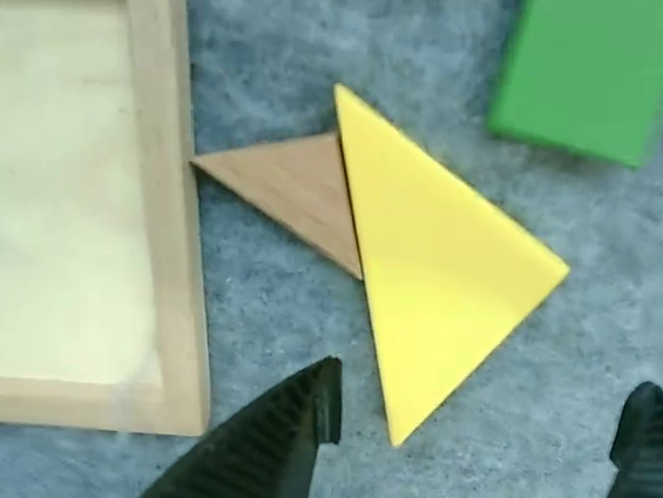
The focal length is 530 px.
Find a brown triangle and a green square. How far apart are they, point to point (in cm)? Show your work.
Brown triangle: at (291, 192), depth ≈ 12.2 cm
Green square: at (592, 68), depth ≈ 11.0 cm
Offset across the image ≈ 6.8 cm
Depth offset = 12.2 - 11.0 = 1.2 cm
Straight-line distance = sqrt(offset across the image^2 + depth offset^2) = sqrt(6.8^2 + 1.2^2) = 6.9 cm
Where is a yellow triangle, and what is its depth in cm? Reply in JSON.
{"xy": [438, 275], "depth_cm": 13.1}
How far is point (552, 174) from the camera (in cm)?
12.7
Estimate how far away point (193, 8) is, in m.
0.117
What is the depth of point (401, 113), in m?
0.123
